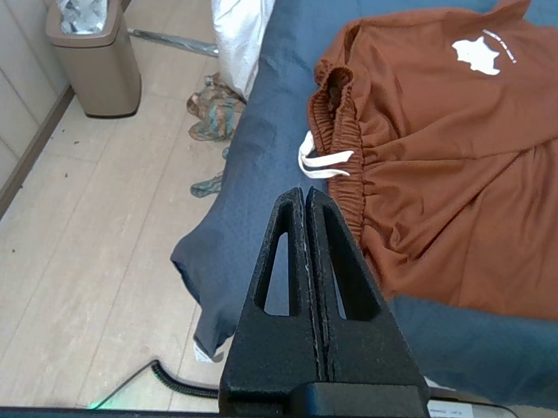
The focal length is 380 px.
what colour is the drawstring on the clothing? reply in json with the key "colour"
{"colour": "white"}
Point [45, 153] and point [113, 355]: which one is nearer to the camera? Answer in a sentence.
From the camera's viewpoint, the closer of point [45, 153] and point [113, 355] is point [113, 355].
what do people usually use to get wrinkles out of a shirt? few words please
an iron or steamer
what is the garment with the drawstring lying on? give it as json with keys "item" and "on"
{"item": "garment with drawstring", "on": "blue padded fabric"}
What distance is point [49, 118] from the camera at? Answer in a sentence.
Point [49, 118] lies at roughly 112.5 cm from the camera.
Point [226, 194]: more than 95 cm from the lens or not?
No
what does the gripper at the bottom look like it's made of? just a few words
black plastic
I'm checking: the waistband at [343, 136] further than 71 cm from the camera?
No
